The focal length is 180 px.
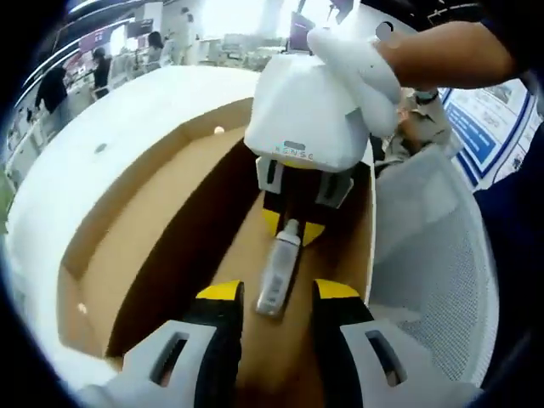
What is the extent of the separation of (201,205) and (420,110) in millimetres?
912

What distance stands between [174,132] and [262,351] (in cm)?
33.2

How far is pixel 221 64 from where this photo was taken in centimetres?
314.5

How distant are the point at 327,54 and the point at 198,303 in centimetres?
12.7

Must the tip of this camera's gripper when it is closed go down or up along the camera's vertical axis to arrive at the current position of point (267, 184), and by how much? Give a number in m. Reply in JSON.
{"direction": "up", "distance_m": 0.068}

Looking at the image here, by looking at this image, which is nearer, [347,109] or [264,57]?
[347,109]

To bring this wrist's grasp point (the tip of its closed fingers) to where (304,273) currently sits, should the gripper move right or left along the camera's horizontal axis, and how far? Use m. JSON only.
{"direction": "right", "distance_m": 0.032}

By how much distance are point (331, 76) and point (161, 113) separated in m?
0.475

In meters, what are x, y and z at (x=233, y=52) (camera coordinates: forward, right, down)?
(2.889, -1.025, -3.382)

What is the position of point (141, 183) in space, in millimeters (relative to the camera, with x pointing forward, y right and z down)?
(208, -203, -29)

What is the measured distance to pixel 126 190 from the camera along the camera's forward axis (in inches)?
7.27

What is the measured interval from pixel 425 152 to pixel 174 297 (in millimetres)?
434

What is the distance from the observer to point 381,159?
2.969 ft

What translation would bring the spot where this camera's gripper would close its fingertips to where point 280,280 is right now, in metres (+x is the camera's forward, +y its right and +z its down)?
(0.039, 0.005, 0.026)

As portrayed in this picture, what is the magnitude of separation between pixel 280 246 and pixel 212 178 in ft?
0.318

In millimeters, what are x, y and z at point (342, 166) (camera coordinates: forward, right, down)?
(78, 30, -17)

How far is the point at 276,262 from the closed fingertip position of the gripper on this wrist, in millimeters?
52

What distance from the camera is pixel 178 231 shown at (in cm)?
12.8

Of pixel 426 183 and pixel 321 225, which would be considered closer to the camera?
pixel 321 225

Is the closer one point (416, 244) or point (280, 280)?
point (280, 280)

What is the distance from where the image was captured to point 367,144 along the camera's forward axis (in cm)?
41.9

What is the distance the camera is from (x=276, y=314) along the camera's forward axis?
160 mm

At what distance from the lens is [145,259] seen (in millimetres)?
95

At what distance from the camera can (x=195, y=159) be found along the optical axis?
19.3 centimetres

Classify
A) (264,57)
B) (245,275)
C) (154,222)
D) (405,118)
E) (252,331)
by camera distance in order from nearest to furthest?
(154,222), (252,331), (245,275), (405,118), (264,57)

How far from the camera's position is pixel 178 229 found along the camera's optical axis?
0.419 feet

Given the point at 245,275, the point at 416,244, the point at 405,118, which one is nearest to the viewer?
the point at 245,275
